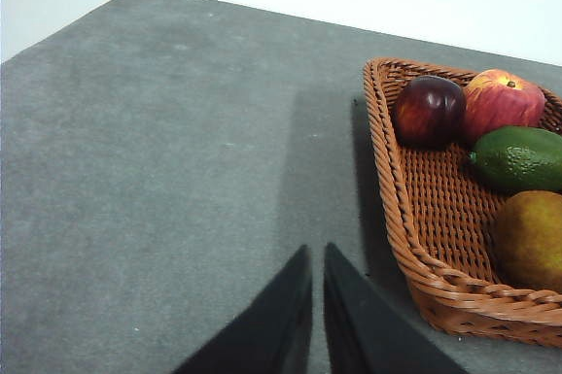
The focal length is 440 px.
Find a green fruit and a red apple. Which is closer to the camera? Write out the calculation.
Green fruit: at (515, 159), depth ~ 33.4 cm
Red apple: at (502, 99), depth ~ 37.1 cm
Depths: 33.4 < 37.1
Closer: green fruit
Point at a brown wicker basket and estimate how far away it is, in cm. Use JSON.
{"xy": [439, 213], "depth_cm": 32.3}
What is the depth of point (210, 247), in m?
0.267
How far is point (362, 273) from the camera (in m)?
0.270
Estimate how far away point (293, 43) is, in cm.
59.2
